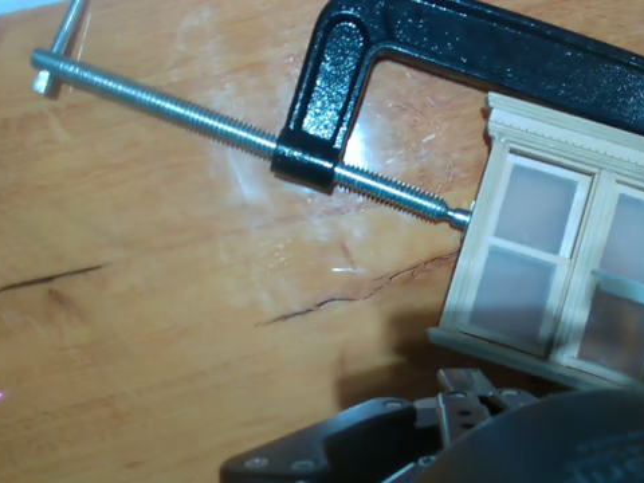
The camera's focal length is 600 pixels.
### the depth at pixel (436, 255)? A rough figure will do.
~0.38 meters

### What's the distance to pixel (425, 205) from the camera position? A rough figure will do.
~0.36 meters

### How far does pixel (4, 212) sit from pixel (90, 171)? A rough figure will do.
~0.06 meters

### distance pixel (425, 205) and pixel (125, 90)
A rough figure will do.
~0.19 meters

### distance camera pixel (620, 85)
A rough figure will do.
~0.35 meters

